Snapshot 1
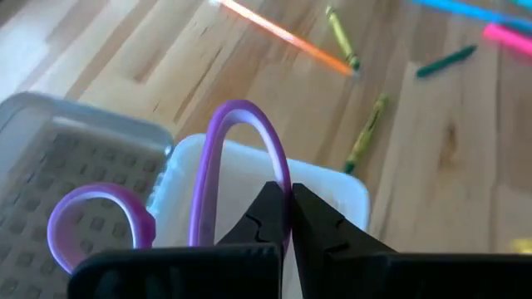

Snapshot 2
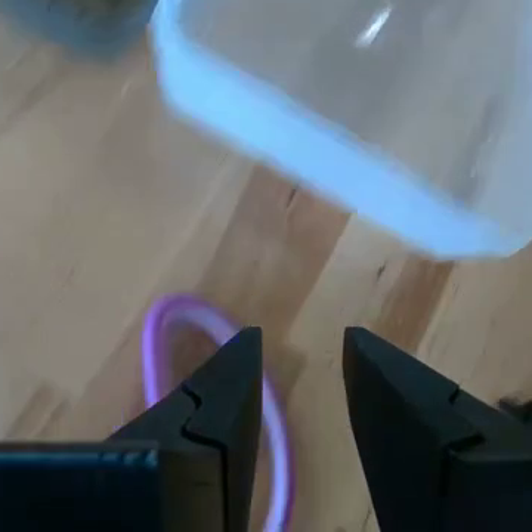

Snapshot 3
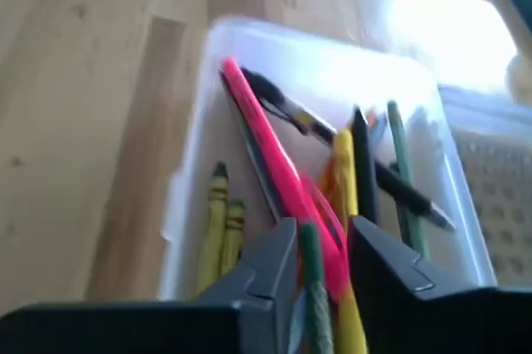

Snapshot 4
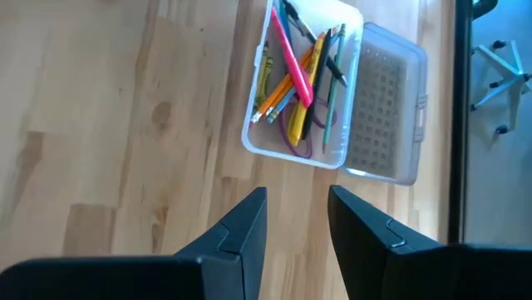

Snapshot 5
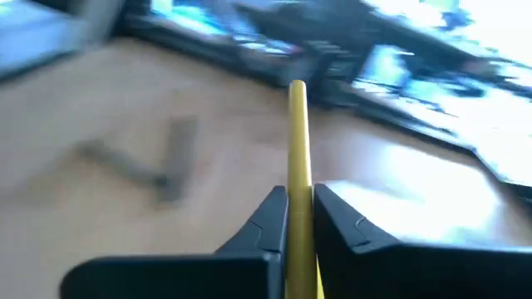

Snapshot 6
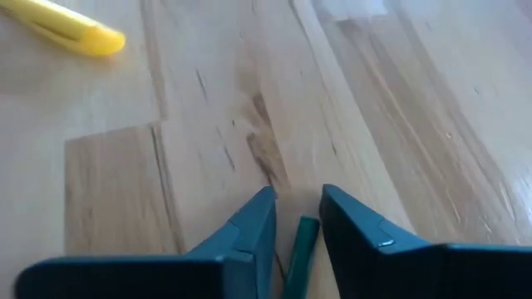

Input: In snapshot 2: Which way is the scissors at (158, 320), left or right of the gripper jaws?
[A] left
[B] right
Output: [A]
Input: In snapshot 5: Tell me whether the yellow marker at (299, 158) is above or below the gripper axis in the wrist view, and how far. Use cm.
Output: up: 1.5 centimeters
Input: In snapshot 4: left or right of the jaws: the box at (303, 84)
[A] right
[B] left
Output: [A]
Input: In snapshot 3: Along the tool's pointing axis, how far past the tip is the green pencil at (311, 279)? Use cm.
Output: 0.7 centimeters
